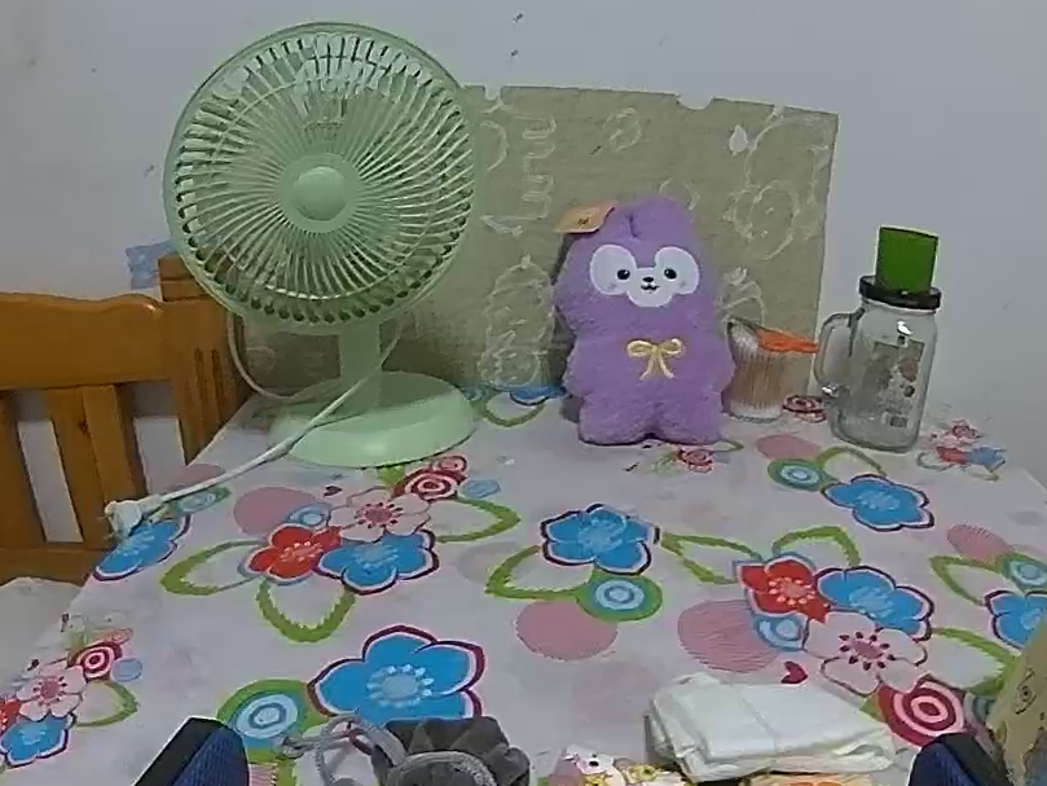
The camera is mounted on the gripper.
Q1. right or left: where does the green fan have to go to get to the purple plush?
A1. Right

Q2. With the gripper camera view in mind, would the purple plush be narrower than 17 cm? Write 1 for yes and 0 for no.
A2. 1

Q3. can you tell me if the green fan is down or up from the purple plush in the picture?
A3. Up

